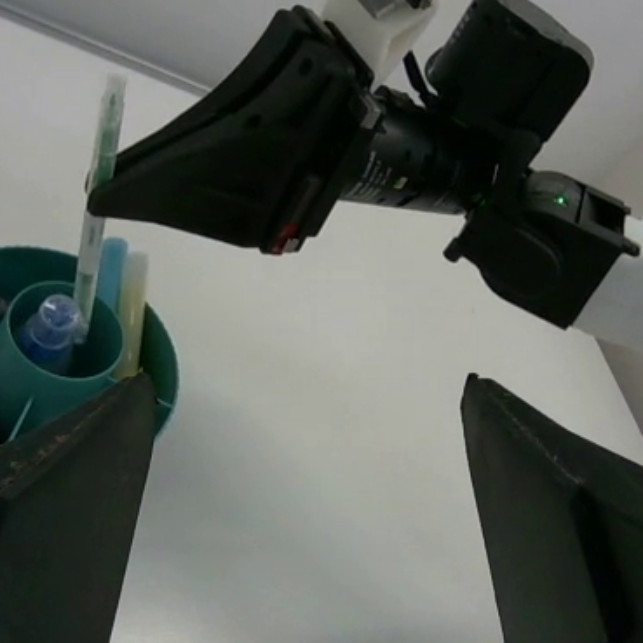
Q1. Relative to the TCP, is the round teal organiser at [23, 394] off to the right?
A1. no

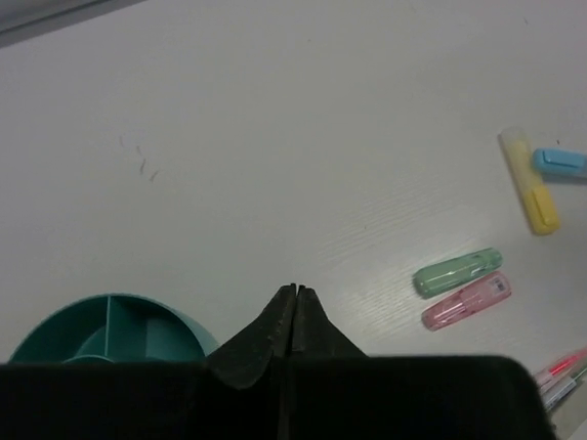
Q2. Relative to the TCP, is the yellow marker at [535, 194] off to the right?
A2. yes

